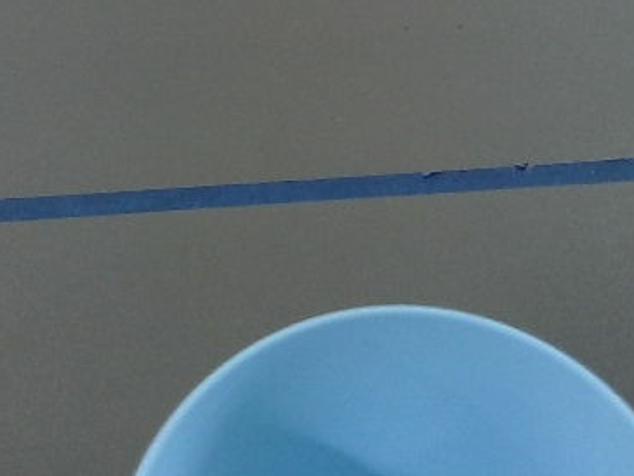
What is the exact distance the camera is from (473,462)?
0.474 feet

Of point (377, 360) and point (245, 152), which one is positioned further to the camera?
point (245, 152)

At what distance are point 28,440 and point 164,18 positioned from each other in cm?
17.9

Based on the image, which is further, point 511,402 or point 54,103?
point 54,103

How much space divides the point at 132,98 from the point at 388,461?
0.624 ft

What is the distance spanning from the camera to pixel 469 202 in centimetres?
25.6

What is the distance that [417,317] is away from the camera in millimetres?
130

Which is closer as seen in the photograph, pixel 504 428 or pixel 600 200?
pixel 504 428

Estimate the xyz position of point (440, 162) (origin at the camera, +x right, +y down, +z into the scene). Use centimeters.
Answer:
(4.1, -2.5, 26.7)

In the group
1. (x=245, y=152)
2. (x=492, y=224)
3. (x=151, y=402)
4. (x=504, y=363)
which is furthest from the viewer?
(x=245, y=152)

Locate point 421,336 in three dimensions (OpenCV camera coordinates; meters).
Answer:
(0.017, 0.016, 0.132)

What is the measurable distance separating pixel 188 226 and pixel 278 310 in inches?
1.72

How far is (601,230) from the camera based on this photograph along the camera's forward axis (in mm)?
246

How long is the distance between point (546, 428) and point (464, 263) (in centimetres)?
11.1

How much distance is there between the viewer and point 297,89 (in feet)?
0.96

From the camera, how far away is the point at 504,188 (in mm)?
259

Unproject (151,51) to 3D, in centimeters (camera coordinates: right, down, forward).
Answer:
(-6.4, -7.3, 31.2)

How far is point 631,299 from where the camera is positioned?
0.23 meters

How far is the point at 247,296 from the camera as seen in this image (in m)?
0.24

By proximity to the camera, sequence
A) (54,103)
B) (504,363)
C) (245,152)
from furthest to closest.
1. (54,103)
2. (245,152)
3. (504,363)

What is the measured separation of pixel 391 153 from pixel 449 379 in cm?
14.4

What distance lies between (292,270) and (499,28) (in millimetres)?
138

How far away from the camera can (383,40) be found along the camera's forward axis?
0.31 m
